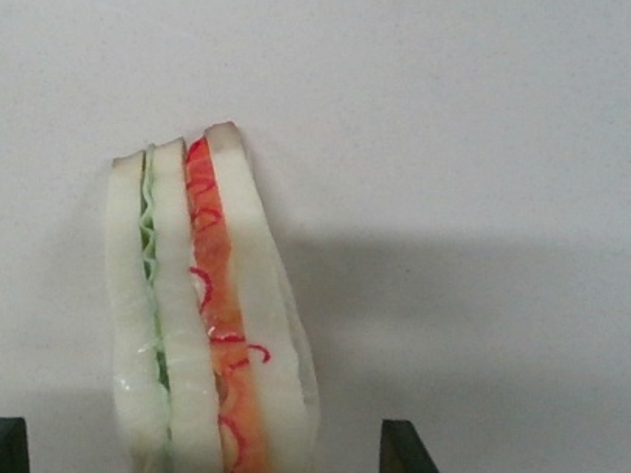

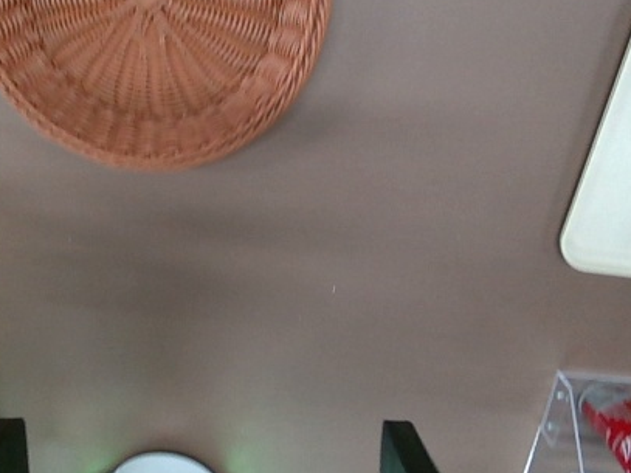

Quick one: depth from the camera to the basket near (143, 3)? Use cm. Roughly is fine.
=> Roughly 50 centimeters.
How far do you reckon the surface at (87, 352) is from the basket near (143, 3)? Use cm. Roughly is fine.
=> Roughly 38 centimeters.
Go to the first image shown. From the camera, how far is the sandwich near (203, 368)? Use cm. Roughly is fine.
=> Roughly 15 centimeters.
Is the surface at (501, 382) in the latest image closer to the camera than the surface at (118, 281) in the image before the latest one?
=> No.
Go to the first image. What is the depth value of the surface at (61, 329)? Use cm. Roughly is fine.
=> Roughly 22 centimeters.
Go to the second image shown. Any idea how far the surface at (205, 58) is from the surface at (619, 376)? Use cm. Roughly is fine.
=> Roughly 55 centimeters.
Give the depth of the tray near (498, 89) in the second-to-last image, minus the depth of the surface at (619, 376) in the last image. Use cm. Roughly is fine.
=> -46 centimeters.
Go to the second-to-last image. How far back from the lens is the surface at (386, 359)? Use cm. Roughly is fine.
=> Roughly 23 centimeters.
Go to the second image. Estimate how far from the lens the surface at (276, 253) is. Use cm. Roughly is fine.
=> Roughly 61 centimeters.
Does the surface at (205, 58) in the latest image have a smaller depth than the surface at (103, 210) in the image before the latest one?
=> No.
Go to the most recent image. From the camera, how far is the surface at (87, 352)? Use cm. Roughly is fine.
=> Roughly 65 centimeters.
